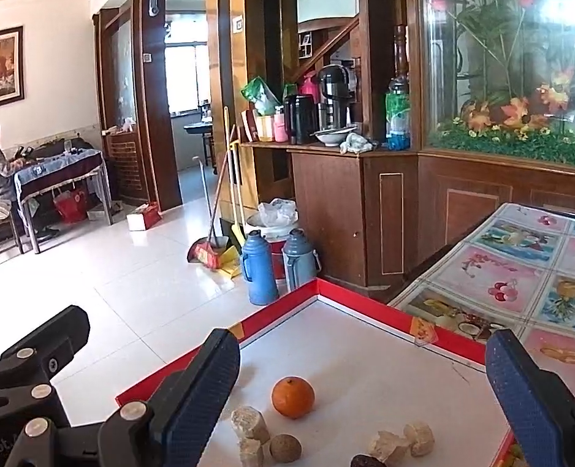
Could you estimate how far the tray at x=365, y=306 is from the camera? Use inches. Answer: 15.4 inches.
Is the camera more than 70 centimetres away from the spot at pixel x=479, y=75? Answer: Yep.
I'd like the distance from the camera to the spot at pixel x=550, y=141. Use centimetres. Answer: 113.3 centimetres.
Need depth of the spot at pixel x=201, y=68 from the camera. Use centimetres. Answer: 512.8 centimetres.
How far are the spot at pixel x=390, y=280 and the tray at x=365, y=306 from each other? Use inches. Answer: 55.0 inches.
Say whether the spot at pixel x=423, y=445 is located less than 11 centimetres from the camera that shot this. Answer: Nope.
